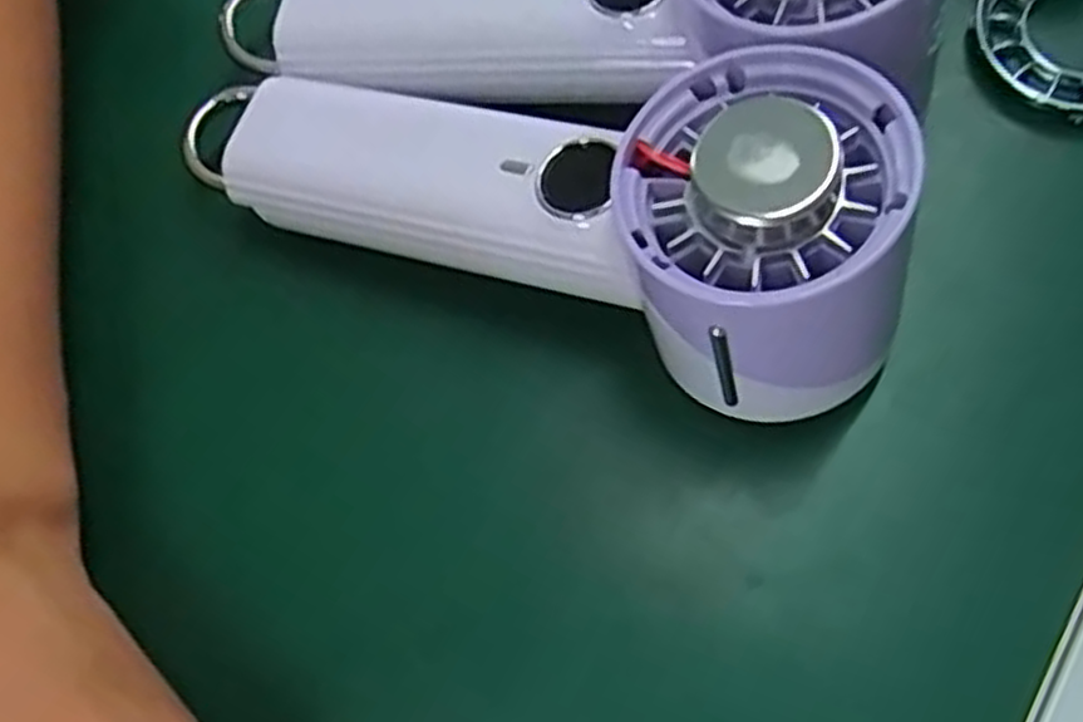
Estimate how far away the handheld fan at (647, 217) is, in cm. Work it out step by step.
Opposite edges: (184, 160), (922, 160)
Actual size ≈ 19.1 cm
Apparent size = 922 − 184 = 738 px
Focal length ≈ 920 px
Distance from the camera = focal length × actual size / apparent size = 920 × 19.1 / 738 = 23.8 cm
